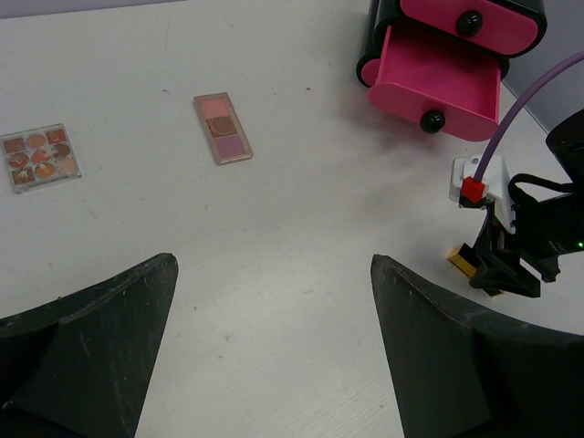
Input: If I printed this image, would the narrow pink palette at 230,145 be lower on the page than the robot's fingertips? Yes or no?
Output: No.
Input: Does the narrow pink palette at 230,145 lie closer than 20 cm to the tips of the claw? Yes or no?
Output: No.
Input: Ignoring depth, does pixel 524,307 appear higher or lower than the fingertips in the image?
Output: Lower.
